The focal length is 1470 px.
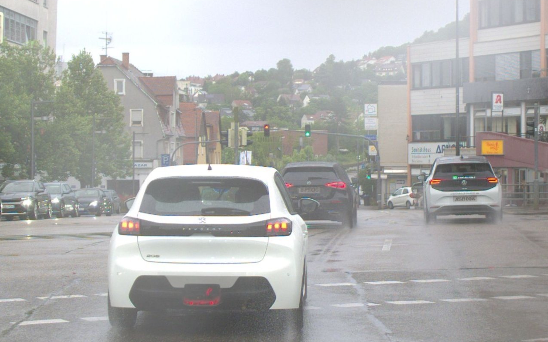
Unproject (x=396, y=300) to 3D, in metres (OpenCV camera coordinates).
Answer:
(1.32, 1.39, 15.97)

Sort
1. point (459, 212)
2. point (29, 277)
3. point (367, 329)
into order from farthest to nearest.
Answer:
point (459, 212) > point (29, 277) > point (367, 329)

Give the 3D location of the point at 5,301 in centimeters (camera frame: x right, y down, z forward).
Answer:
(-280, 136, 1528)

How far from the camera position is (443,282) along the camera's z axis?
59.6ft

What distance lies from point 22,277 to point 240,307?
23.1 ft

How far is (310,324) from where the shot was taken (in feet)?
38.9

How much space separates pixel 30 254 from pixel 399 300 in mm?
9290

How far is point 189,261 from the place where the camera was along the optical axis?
11.8 meters

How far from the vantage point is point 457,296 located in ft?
53.5

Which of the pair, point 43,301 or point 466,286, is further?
point 466,286

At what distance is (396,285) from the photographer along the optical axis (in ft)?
57.5

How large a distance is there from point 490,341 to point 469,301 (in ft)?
10.7

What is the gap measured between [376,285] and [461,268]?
305cm

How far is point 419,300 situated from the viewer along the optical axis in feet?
51.8

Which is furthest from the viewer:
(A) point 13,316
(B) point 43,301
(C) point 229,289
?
(B) point 43,301

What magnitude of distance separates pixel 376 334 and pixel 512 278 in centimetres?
633

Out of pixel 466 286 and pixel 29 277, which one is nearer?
pixel 466 286

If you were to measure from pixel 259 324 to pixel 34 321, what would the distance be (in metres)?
2.61

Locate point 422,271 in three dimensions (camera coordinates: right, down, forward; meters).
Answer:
(1.94, 1.31, 19.33)

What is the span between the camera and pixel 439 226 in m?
31.2

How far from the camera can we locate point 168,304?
459 inches

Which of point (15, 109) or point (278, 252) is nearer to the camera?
point (278, 252)

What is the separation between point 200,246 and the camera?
11.8 meters
